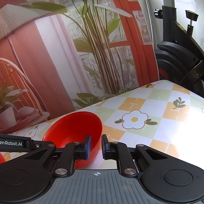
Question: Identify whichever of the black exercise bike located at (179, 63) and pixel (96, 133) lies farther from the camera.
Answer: The black exercise bike located at (179, 63)

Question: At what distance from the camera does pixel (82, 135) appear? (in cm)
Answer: 20.4 cm

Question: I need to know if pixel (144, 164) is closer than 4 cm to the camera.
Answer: No

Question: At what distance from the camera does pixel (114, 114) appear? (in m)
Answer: 0.275 m

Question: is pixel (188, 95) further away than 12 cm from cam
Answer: Yes

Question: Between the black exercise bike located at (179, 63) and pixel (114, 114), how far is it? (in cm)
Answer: 40.5 cm

